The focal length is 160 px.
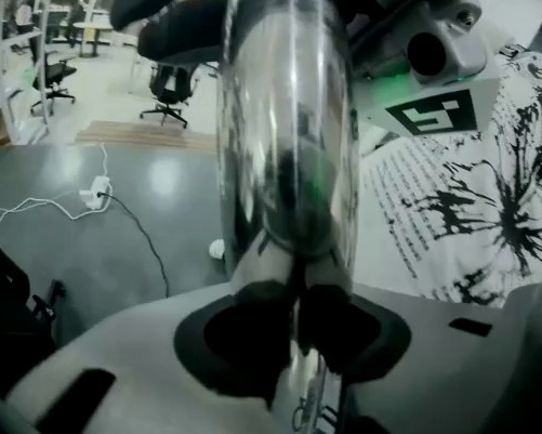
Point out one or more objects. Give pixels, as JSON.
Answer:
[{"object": "tube", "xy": [289, 118]}]

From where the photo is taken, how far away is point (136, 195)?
92.7 cm

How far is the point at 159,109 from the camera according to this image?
1827mm

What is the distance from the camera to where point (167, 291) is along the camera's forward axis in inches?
29.65

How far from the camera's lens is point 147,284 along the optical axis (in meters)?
0.72

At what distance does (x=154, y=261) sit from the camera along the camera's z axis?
31.34 inches

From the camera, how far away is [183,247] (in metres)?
0.94

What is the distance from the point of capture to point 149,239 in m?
0.84

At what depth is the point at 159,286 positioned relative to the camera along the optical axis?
0.75m
